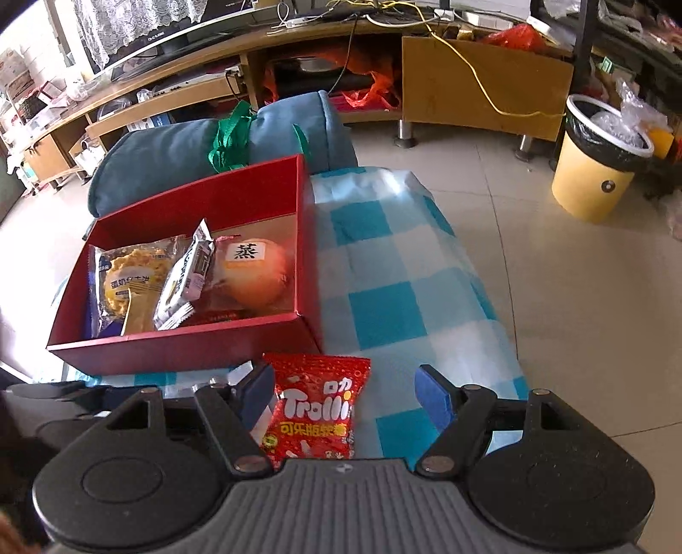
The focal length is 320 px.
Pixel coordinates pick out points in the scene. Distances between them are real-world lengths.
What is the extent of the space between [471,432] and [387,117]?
86.7 cm

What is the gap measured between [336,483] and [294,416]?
0.162 m

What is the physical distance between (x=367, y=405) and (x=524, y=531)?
0.195 metres

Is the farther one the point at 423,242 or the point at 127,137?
the point at 127,137

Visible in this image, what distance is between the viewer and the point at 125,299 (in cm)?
25.0

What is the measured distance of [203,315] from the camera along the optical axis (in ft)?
0.836

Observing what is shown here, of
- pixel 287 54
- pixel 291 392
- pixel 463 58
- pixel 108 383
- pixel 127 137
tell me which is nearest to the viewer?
pixel 291 392

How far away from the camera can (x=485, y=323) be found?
0.245 metres

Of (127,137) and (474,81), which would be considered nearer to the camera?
(127,137)

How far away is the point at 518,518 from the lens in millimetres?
37

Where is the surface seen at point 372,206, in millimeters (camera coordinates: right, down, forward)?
(30, -96, 329)

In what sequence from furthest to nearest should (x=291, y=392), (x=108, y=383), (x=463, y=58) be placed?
1. (x=463, y=58)
2. (x=108, y=383)
3. (x=291, y=392)

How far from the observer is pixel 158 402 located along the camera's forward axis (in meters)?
0.075

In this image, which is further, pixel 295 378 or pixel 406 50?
pixel 406 50

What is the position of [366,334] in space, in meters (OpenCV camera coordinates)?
(0.018, 0.032, 0.254)

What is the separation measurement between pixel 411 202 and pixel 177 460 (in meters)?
0.320

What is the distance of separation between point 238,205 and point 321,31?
57.5 cm

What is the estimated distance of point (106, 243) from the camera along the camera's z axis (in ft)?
1.039

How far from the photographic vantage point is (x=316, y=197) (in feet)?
1.138

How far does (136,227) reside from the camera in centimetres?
32.2

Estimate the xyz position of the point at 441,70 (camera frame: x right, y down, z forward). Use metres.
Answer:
(0.222, -0.513, 0.564)

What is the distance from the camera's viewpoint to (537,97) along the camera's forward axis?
54.2 cm

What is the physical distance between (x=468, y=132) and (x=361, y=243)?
84.8 centimetres
